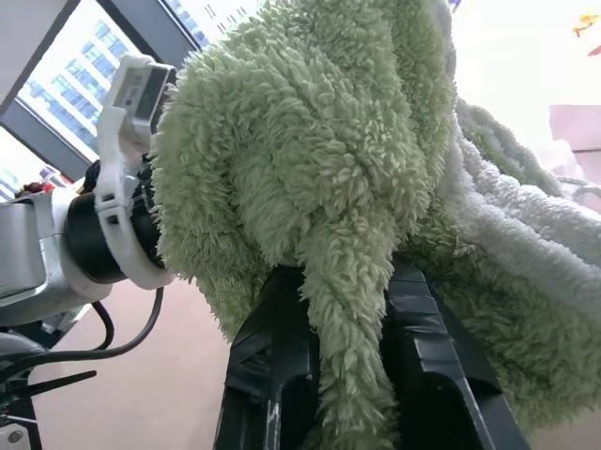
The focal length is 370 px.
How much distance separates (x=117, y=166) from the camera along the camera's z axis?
6.54 inches

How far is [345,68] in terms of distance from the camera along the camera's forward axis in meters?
0.068

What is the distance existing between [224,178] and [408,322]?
4.3 cm

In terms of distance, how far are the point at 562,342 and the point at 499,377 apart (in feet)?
0.045

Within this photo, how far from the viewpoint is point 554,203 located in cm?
7.5

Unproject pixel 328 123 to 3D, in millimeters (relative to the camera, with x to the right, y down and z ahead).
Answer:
(6, -18, 64)

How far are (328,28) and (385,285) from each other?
49 millimetres

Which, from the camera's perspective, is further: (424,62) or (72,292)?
(72,292)

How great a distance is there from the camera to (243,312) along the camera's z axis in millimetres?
85

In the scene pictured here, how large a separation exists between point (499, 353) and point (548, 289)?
1.7 cm

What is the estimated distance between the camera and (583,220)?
0.071m

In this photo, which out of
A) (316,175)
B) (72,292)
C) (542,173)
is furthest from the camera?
(72,292)

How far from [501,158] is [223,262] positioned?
83mm

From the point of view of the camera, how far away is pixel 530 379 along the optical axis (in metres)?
0.075

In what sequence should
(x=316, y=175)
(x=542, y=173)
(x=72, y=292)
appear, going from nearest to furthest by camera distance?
(x=316, y=175) → (x=542, y=173) → (x=72, y=292)

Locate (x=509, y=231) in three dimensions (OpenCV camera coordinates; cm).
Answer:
(4.3, 0.1, 7.4)

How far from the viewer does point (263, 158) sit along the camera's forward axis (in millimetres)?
69

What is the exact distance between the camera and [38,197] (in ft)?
0.596

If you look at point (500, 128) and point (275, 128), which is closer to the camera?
point (275, 128)

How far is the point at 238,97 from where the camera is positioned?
6.6cm

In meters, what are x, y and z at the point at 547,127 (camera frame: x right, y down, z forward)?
(0.162, -0.064, 0.237)

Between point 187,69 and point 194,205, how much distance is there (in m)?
0.026
